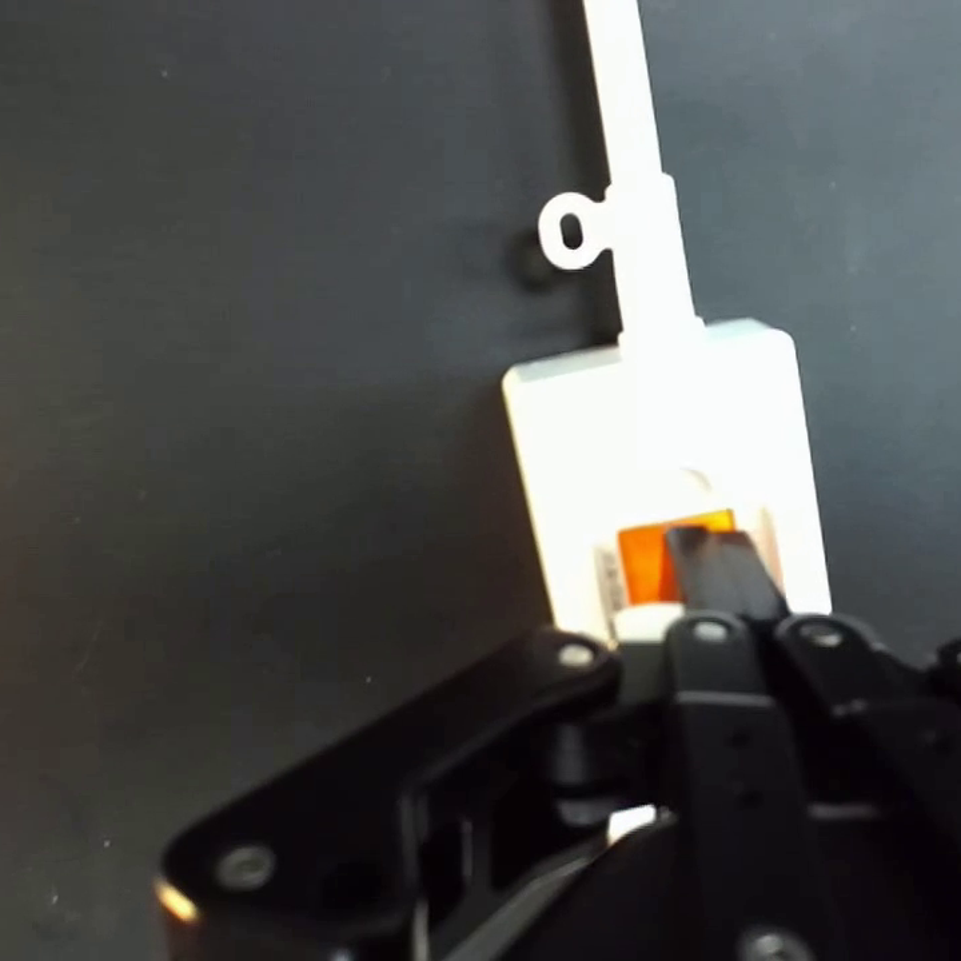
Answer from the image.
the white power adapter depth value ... 7 inches
